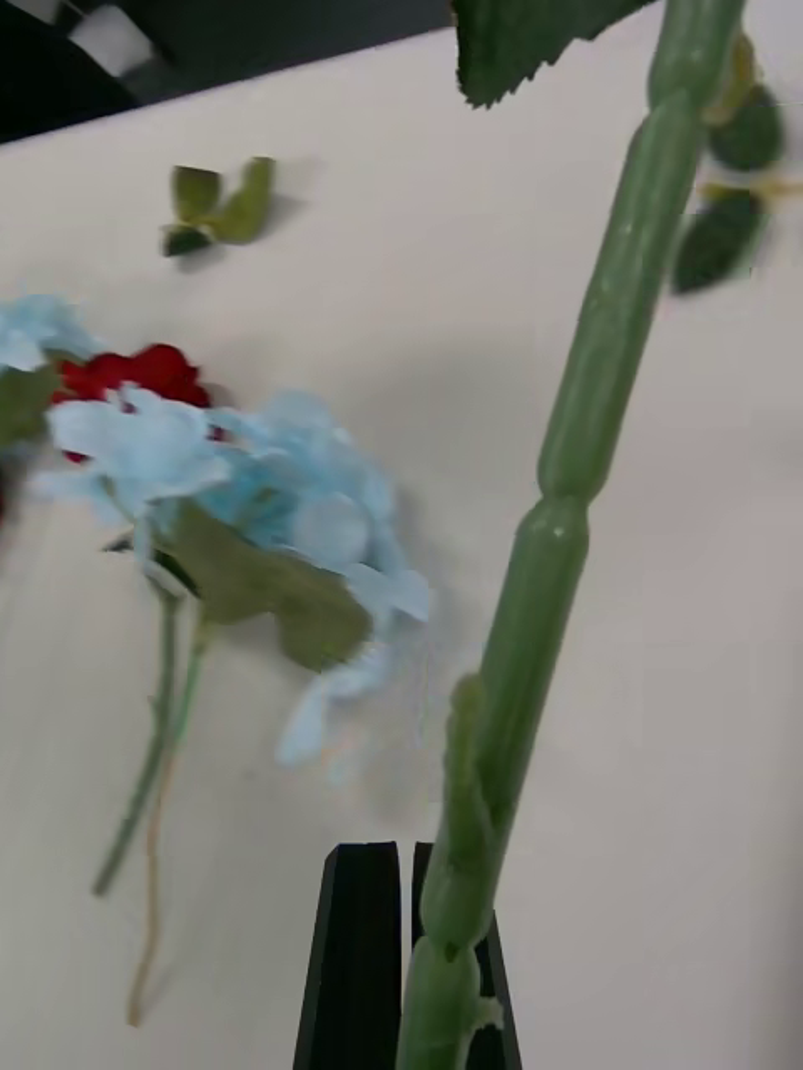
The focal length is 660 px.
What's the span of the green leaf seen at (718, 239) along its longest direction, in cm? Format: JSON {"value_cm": 4}
